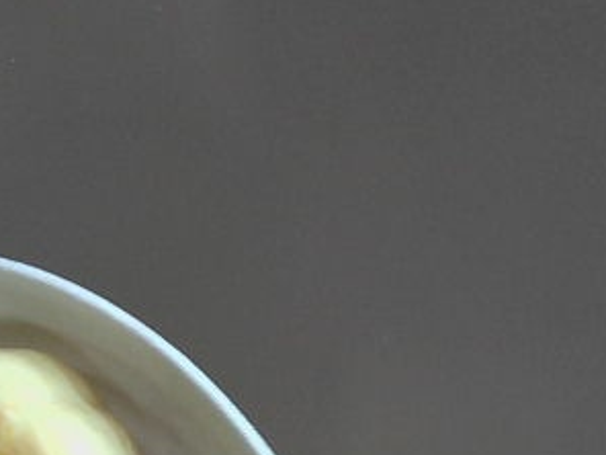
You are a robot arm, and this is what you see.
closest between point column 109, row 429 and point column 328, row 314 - point column 109, row 429
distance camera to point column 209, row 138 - 36 cm
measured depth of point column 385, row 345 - 33 cm
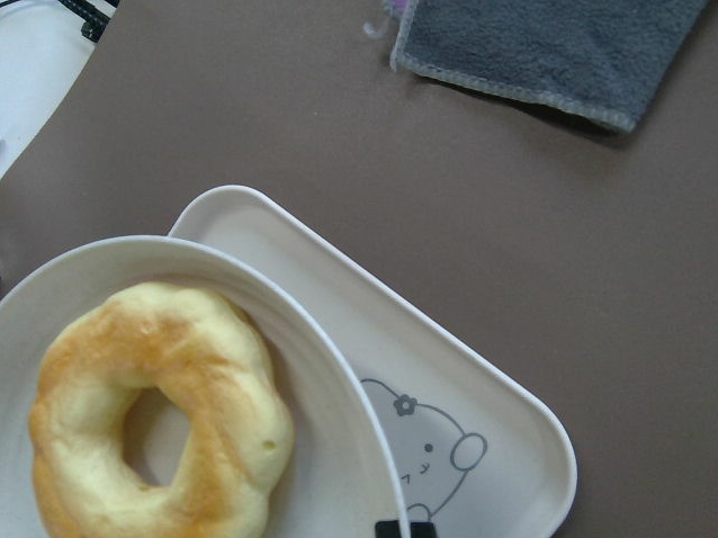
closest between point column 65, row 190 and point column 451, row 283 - point column 451, row 283
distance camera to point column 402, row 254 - 25 cm
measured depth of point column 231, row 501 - 19 cm
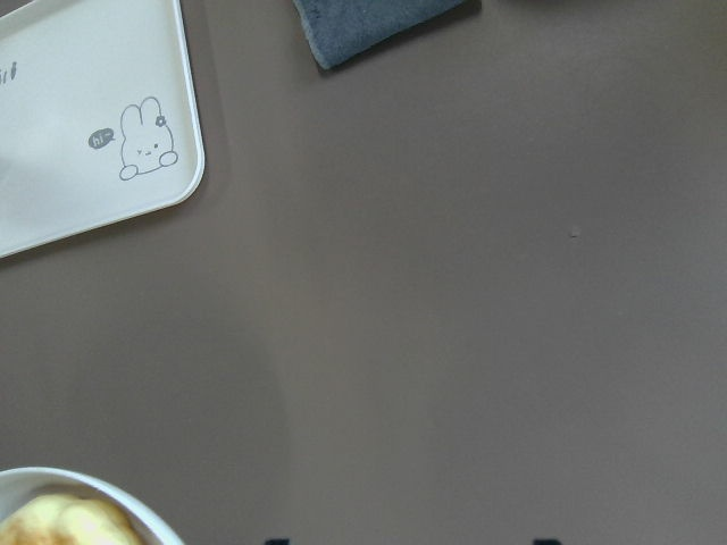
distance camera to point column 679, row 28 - 31 cm
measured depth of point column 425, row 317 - 35 cm
